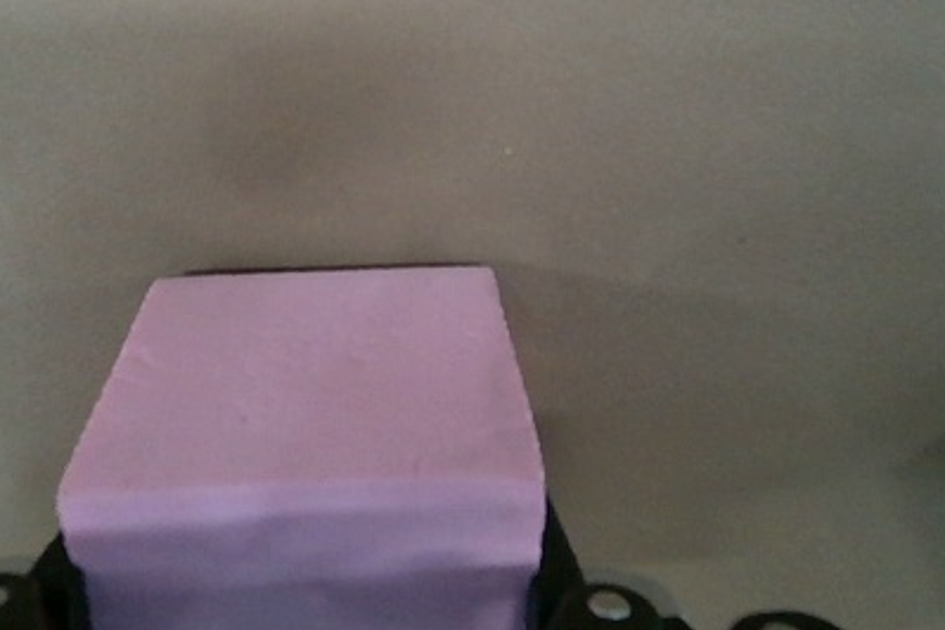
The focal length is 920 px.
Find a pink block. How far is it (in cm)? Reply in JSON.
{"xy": [304, 489], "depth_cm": 11.4}
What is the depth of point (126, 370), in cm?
13.9
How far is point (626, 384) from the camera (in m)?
0.183
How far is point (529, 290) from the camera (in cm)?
17.5
